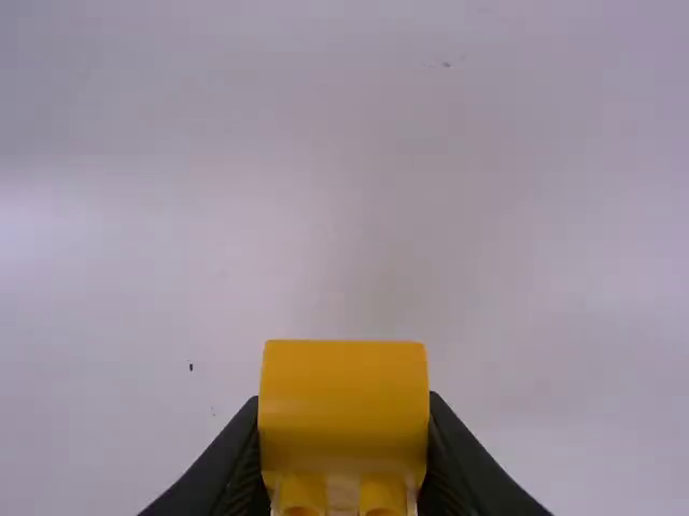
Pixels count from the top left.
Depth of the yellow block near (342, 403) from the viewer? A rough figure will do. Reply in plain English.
The yellow block near (342, 403) sits 8 centimetres from the camera.

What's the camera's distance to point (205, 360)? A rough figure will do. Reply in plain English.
Point (205, 360) appears at a camera distance of 19 centimetres.

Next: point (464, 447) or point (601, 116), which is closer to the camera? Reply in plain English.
Of point (464, 447) and point (601, 116), nearest the camera position is point (464, 447).

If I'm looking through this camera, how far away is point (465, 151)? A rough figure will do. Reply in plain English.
From the viewpoint of this photo, point (465, 151) is 18 centimetres away.

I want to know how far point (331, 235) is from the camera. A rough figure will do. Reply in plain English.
Point (331, 235) lies at roughly 19 centimetres from the camera.

